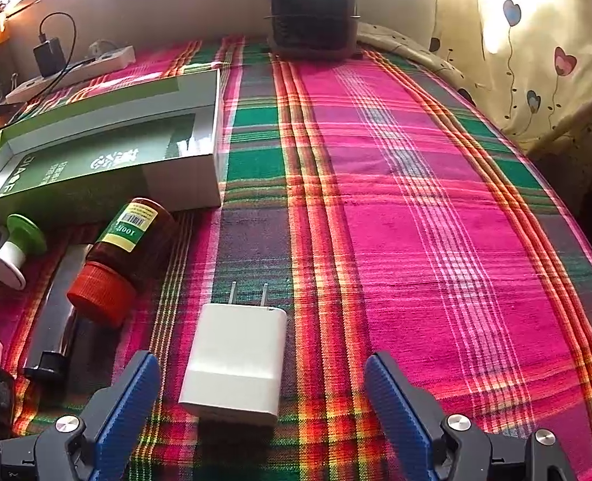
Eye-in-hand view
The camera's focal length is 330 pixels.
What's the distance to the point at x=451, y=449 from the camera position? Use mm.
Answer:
63 mm
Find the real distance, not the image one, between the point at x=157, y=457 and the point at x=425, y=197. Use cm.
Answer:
19.2 cm
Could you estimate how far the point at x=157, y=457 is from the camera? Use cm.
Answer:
9.0 cm
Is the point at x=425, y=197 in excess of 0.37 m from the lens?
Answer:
no
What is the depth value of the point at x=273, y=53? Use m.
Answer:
0.415 m
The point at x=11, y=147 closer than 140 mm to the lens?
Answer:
no
